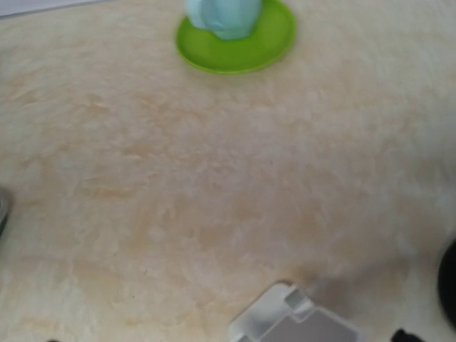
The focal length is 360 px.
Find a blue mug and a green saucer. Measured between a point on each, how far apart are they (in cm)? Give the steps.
Blue mug: at (231, 19), depth ≈ 39.7 cm
Green saucer: at (209, 53), depth ≈ 43.4 cm
Offset in the image plane ≈ 4.0 cm
Depth offset = 43.4 − 39.7 = 3.7 cm
Total distance = √(offset in the image plane² + depth offset²) = √(4.0² + 3.7²) = 5.4 cm
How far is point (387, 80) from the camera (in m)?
0.39
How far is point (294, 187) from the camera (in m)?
0.34
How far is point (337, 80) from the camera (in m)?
0.39
